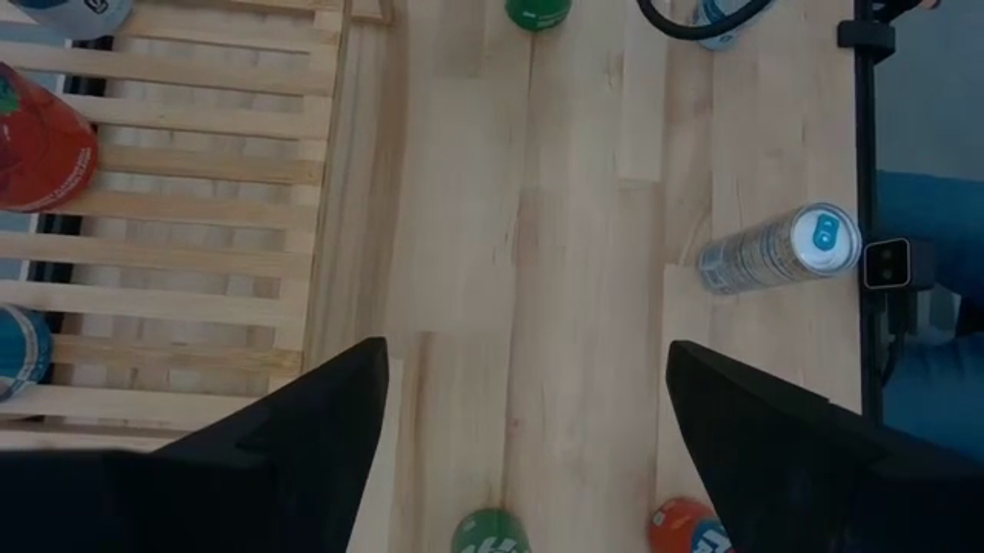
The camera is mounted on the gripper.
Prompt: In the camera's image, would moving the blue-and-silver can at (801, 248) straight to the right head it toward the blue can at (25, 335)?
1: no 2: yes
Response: 1

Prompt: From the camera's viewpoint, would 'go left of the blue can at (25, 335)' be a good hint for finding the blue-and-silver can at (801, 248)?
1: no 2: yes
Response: 1

